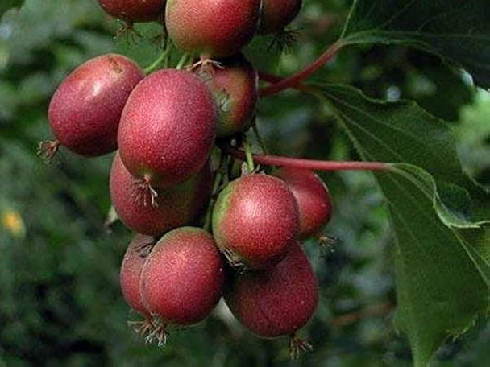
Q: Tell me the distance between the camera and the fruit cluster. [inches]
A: Roughly 13.2 inches.
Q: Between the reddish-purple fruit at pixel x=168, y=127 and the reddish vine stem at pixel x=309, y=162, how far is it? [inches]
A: Roughly 2.0 inches.
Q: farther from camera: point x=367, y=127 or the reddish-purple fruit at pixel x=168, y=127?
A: Point x=367, y=127.
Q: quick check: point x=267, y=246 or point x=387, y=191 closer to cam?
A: Point x=267, y=246.
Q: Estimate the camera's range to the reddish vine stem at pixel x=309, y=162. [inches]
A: Roughly 14.6 inches.
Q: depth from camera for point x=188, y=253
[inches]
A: Roughly 13.6 inches.
